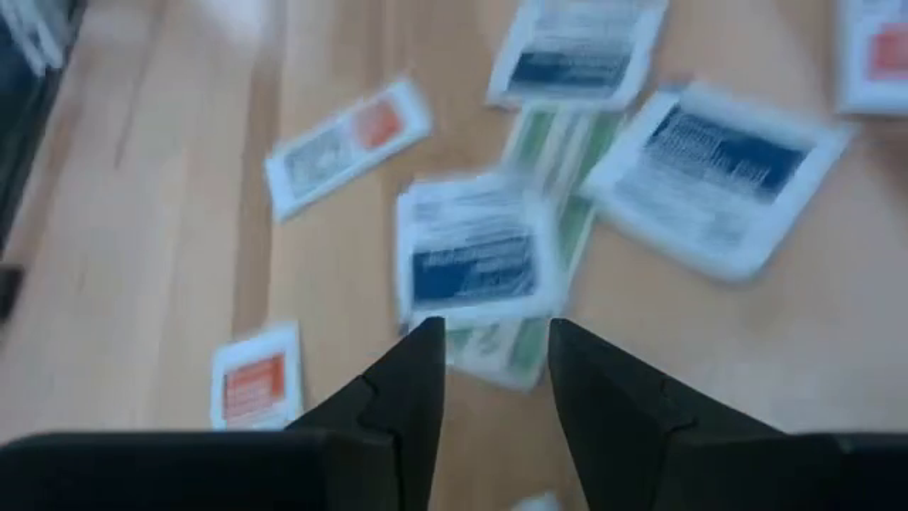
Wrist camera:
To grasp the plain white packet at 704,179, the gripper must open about 2.0 inches.
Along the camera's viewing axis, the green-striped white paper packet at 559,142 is 5.7 inches out.
